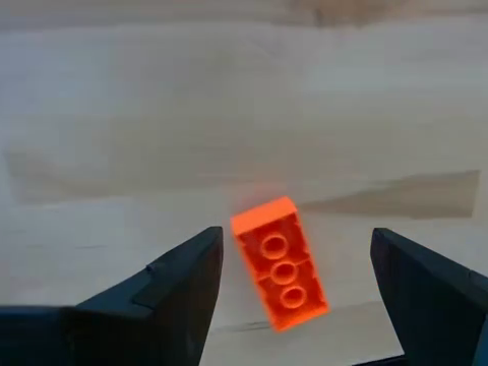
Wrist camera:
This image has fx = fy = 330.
- does the gripper's pointing line pass within 1.9 centimetres of the red-orange block near (281, 266)
Reply YES or NO.
- NO
- With 10 centimetres more along my pointing direction, would I still be short of the red-orange block near (281, 266)? Reply YES or NO.
- NO
